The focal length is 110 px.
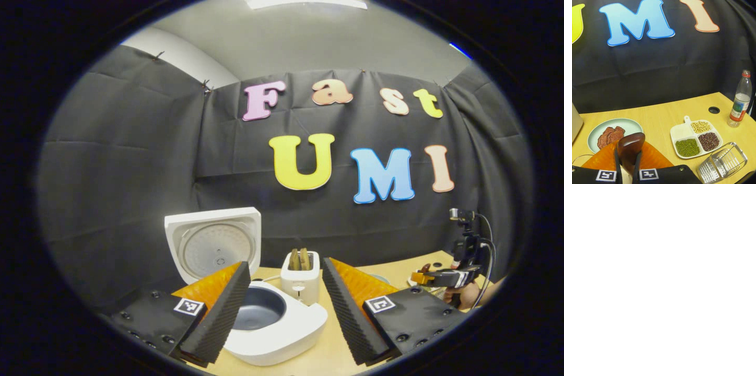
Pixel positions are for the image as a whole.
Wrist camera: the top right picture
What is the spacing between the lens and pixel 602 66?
18.96 inches

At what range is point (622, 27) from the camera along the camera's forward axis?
440mm

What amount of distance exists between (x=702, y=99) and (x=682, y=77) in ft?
0.56

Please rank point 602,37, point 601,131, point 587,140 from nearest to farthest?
1. point 587,140
2. point 601,131
3. point 602,37

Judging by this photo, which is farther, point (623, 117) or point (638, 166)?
point (623, 117)

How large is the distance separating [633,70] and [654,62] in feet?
0.39

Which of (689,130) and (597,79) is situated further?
(597,79)

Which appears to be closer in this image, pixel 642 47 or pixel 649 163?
pixel 649 163

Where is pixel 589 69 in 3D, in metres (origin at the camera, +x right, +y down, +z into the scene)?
(-0.374, -0.138, 0.467)

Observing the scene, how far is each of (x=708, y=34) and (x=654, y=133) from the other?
25.73 inches

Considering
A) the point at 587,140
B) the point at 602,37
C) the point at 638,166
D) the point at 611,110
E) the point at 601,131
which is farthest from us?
the point at 611,110

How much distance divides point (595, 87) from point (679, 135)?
0.49 m

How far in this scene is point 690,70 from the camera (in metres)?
0.60

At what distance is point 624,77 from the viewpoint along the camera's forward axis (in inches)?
20.99

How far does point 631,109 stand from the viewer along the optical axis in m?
0.55

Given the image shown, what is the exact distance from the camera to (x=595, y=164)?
59mm

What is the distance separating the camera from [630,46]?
48.6 cm

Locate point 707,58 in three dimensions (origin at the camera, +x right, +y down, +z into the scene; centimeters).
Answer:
(27.3, -21.5, 59.4)

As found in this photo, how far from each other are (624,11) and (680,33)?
0.32 meters

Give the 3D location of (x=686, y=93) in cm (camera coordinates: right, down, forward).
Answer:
(13.5, 0.6, 64.3)

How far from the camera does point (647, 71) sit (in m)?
0.55

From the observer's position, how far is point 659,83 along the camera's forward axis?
1.925 feet

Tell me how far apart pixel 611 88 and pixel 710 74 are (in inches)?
22.66
